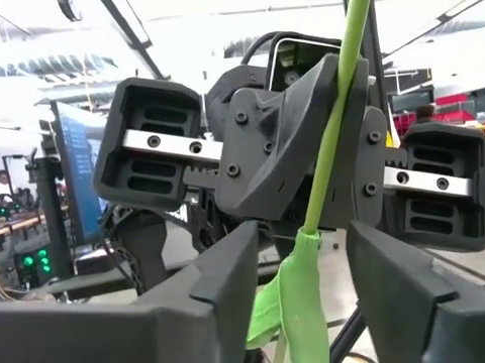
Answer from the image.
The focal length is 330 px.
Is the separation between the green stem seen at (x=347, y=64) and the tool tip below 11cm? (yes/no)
Yes.
